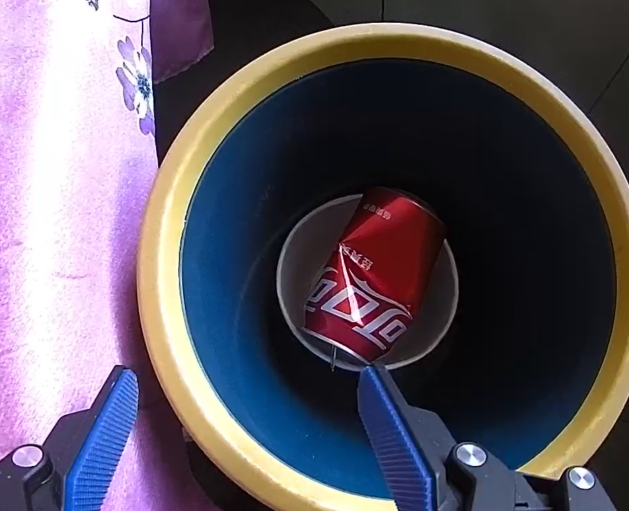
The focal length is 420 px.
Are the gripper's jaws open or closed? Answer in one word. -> Open
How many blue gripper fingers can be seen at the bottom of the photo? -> There are two blue gripper fingers.
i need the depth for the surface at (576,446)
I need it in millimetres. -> About 126 mm from the camera.
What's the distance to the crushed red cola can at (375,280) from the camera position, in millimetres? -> Looks like 245 mm.
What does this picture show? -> A robot gripper is held above a round container with a drink can inside, next to a patterned cloth.
